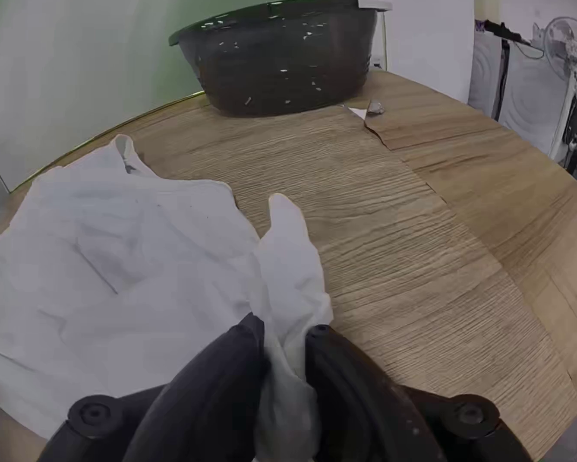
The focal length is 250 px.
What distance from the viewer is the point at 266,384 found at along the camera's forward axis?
0.087m

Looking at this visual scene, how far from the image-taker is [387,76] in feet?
1.365

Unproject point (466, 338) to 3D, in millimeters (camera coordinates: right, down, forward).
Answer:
(93, 59, 100)

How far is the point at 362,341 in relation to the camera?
11.3cm

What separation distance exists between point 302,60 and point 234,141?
136 mm

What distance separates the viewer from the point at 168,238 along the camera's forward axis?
0.535 ft

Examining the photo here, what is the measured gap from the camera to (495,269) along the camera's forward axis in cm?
12.0

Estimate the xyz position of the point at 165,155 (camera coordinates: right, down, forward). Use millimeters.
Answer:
(-171, -102, 301)

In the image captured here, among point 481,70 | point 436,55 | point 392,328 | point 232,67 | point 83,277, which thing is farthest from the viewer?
point 481,70

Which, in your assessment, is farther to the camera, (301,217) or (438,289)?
(301,217)

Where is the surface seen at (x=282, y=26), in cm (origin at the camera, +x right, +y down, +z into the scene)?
(-0.6, -22.9, 21.3)

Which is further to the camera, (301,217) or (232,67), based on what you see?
(232,67)

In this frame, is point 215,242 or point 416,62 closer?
point 215,242

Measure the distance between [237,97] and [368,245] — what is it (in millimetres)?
288

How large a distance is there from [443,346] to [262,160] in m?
0.221

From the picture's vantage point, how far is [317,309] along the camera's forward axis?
0.113 m

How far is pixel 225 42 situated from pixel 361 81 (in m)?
0.213

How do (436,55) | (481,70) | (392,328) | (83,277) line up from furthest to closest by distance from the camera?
(481,70), (436,55), (83,277), (392,328)

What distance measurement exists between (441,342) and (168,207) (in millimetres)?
208

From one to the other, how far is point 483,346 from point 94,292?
249 millimetres

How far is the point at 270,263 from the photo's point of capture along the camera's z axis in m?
0.134

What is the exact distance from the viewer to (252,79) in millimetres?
281

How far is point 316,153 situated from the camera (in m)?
0.237
